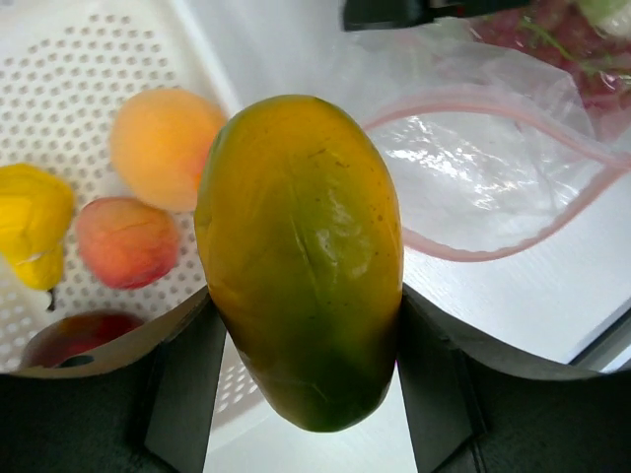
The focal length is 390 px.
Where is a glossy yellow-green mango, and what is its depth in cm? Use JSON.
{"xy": [301, 246], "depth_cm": 9.5}
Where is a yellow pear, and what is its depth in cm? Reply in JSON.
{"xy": [30, 222], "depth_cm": 25.4}
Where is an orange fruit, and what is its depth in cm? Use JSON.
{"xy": [163, 143], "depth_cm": 22.0}
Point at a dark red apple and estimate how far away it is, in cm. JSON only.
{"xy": [69, 335], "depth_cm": 24.8}
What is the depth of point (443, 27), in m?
0.297
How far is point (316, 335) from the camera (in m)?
0.104
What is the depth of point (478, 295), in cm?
31.0
